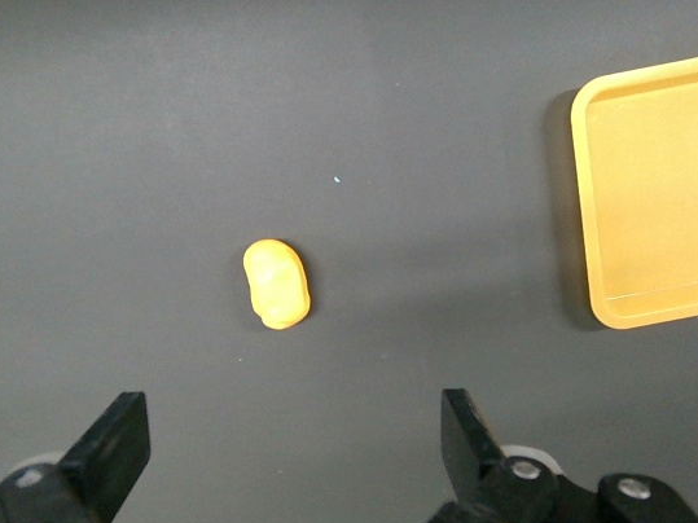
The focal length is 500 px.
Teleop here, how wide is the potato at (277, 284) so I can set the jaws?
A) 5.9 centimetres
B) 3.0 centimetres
A) 5.9 centimetres
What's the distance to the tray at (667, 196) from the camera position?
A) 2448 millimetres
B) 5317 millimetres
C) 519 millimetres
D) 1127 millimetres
C) 519 millimetres
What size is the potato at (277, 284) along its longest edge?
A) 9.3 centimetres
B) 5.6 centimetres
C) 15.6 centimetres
A) 9.3 centimetres
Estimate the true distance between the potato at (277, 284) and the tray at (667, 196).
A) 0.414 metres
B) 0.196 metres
A) 0.414 metres
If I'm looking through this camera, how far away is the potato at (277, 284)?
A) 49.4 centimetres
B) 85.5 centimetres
A) 49.4 centimetres
